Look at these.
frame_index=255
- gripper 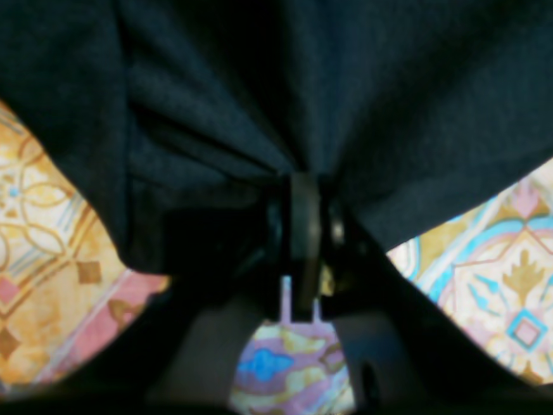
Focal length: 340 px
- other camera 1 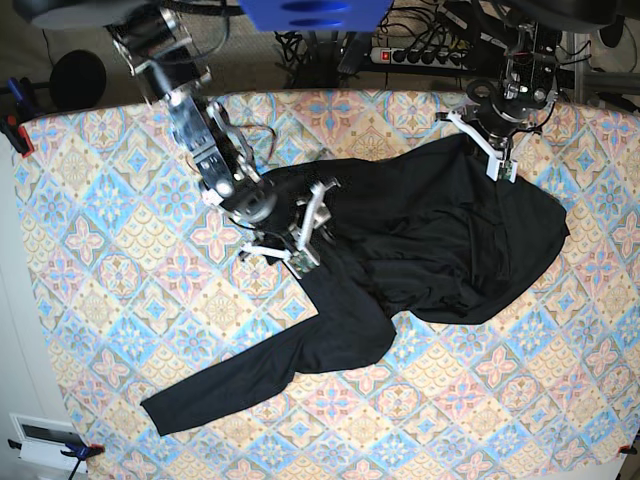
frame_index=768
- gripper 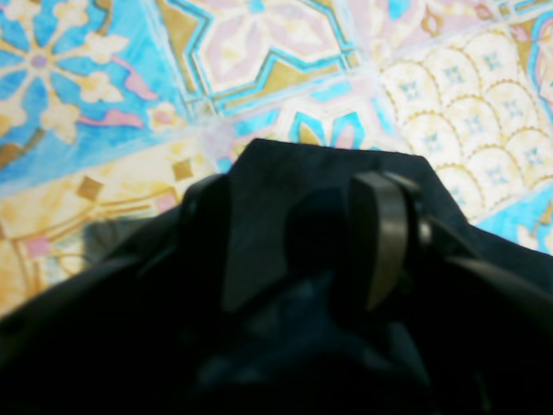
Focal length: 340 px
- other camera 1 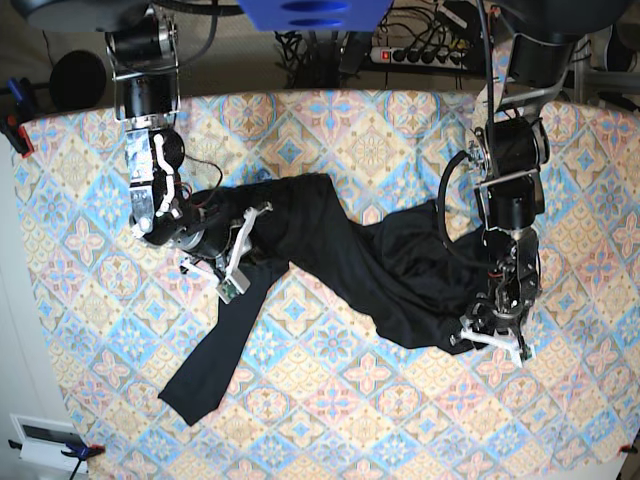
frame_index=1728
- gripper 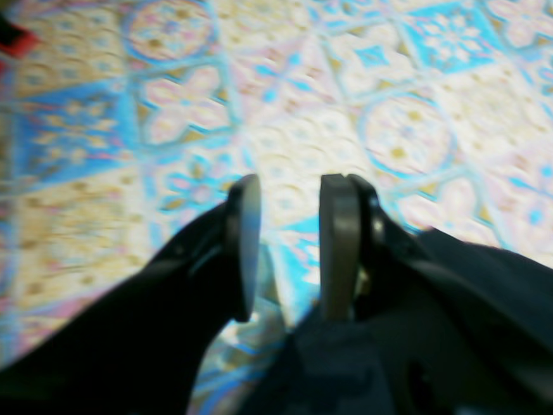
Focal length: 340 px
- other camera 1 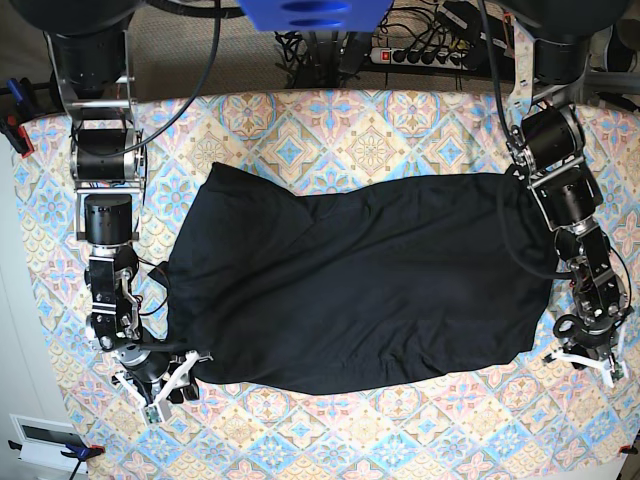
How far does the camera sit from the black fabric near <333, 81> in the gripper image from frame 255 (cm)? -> 10.9
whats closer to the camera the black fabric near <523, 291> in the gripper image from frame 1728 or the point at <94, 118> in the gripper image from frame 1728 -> black fabric near <523, 291> in the gripper image from frame 1728
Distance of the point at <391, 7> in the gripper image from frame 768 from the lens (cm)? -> 17.4
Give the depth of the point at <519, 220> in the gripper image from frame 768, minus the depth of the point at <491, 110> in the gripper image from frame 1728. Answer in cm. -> -14.0
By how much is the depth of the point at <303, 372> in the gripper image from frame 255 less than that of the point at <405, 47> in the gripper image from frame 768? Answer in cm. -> 4.8
